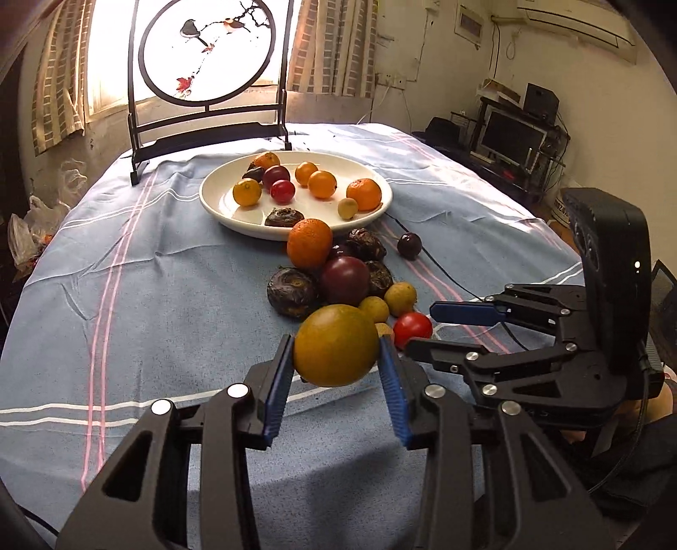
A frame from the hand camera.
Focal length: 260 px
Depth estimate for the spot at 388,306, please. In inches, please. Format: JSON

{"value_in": 8.3}

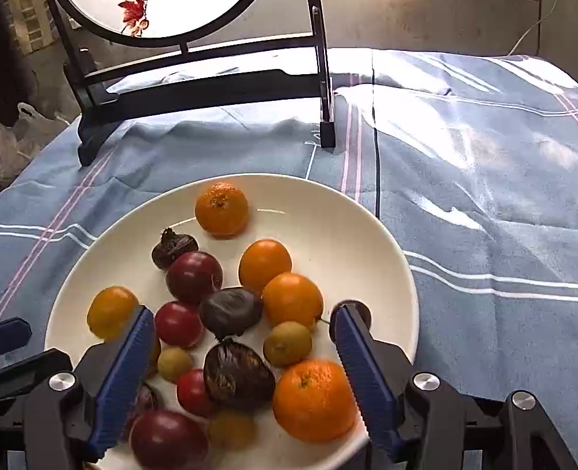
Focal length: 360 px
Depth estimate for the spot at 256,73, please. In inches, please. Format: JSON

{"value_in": 16.4}

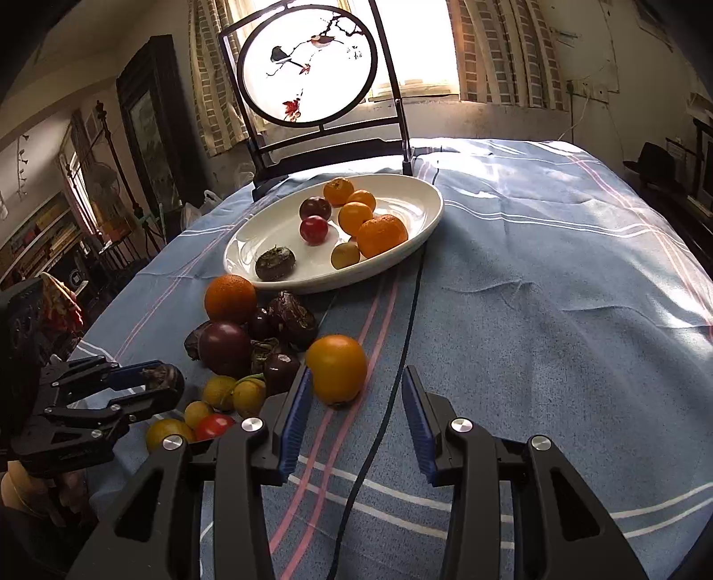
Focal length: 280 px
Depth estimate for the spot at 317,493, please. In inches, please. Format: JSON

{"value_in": 4.6}

